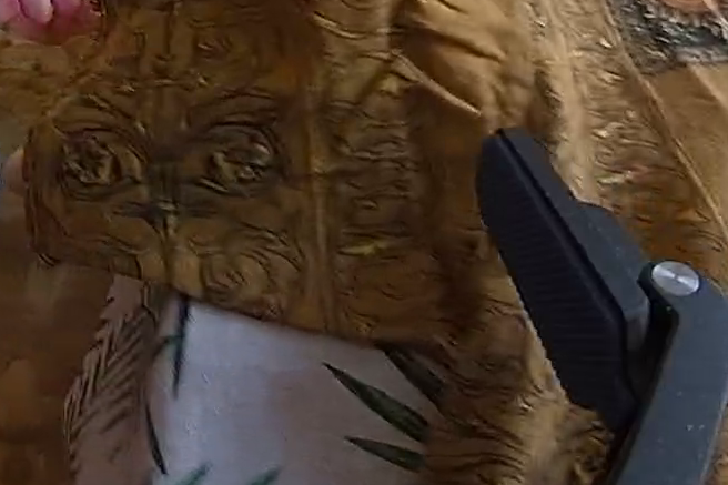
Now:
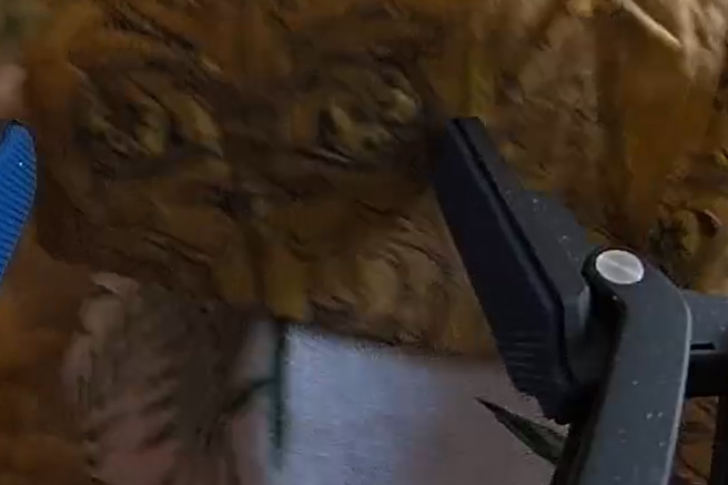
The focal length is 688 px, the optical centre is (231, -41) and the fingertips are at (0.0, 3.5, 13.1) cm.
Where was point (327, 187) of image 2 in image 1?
[215, 207]
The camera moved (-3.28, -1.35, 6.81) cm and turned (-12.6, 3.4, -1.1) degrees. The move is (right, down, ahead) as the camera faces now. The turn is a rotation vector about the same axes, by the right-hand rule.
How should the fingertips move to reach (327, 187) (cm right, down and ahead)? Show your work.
Match in image 1: (215, 207)
Lens distortion: small
Without the rotation = (215, 207) rotated by (12.6, -3.4, 1.1) degrees = (173, 46)
Shift in x = 173 − 327 = -154 px
Pixels from centre = 173 − 231 = -58 px
Depth = (focal length × move right − pixels from centre × move ahead) / shift = (688 × (-3.28) − (-58) × 6.81) / (-154) = (-2256.64 − (-394.98)) / (-154) = -1861.66 / (-154) = 12.1 cm
Right of the camera ≈ 1.8 cm
Down from the camera ≈ 4.2 cm
Offset = (right, down, depth) − fingertips = (1.8, 4.2, 12.1) − (0.0, 3.5, 13.1) = (1.8, 0.7, -1.0) cm
Would the fingertips close on that exact spot? yes
